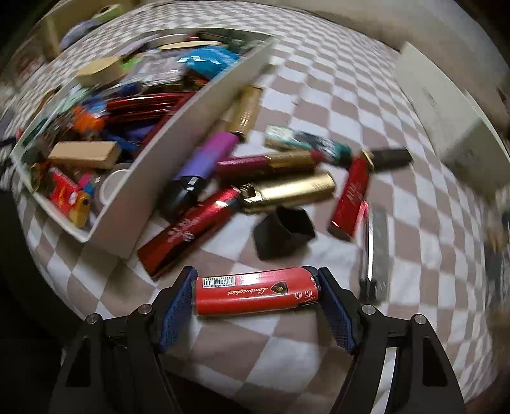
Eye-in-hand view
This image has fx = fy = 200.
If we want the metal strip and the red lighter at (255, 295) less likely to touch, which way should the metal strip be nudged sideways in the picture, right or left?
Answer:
Right.
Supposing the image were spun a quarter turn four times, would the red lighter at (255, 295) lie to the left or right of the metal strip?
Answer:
Left.
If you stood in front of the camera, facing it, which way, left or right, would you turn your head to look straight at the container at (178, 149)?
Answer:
Right.
